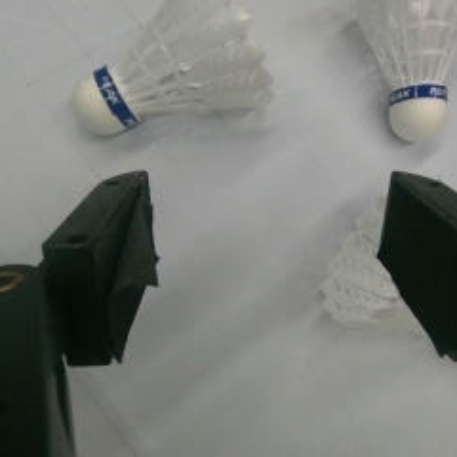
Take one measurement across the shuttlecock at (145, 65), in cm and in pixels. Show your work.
True size ≈ 7.2 cm
Edge pixels: (84, 78), (258, 43)
Apparent size = √((258 - 84)² + (78 - 43)²) = 177 px
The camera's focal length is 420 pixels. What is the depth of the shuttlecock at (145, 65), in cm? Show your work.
Distance = focal length · true size / apparent size = 420 · 7.2 / 177 = 17.1 cm
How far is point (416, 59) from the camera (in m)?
0.184
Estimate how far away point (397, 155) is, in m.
0.204
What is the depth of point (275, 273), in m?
0.178
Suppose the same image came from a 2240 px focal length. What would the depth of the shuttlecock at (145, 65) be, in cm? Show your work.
Distance = focal length · true size / apparent size = 2240 · 7.2 / 177 = 91.1 cm
